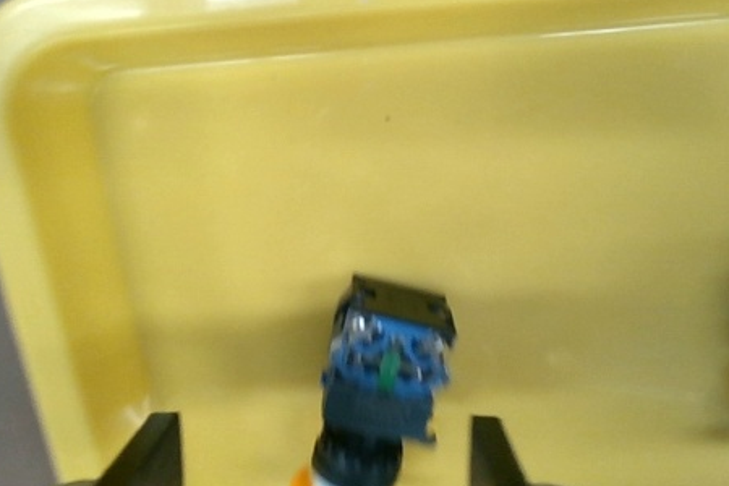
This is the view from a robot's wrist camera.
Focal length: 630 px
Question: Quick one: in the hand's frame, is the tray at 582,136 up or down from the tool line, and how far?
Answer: Up 79 mm

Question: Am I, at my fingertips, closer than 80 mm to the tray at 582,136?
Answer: No

